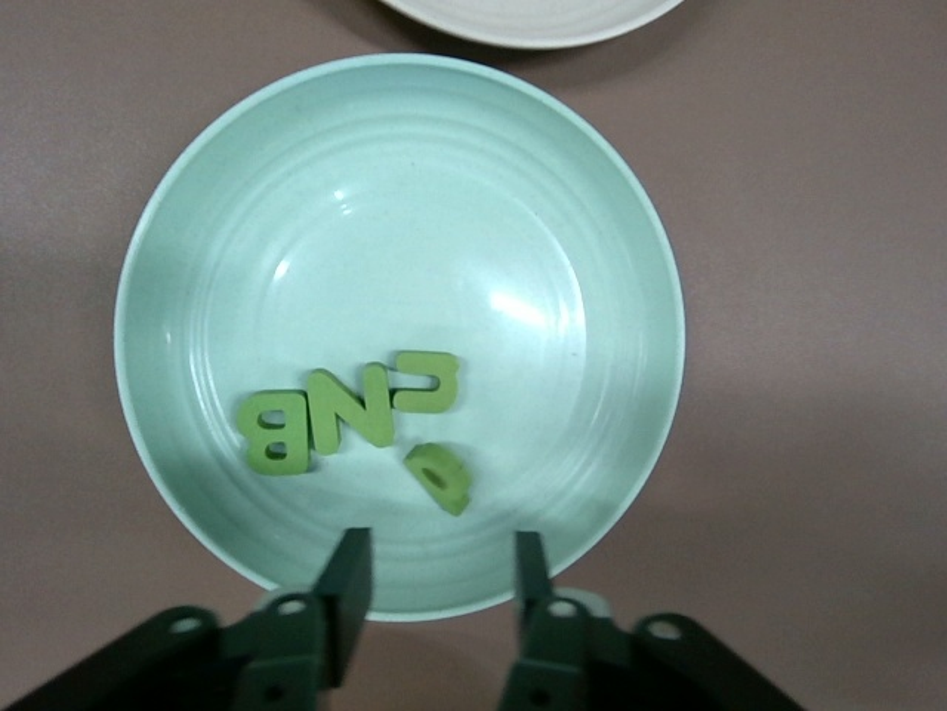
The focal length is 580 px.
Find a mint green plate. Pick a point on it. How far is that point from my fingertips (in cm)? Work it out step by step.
Where the fingertips would meet: at (442, 579), depth ≈ 16.4 cm
Mint green plate: at (398, 177), depth ≈ 21.1 cm
Ahead = object depth − fingertip depth = 21.1 − 16.4 = 4.7 cm
Right of the fingertips ≈ -1.9 cm
Down from the fingertips ≈ -13.0 cm
Straight-line distance = √(ahead² + right² + down²) = √(4.7² + (-1.9)² + (-13.0)²) = 14.0 cm
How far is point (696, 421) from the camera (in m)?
0.250
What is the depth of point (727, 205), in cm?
24.3
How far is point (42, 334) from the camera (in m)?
0.203
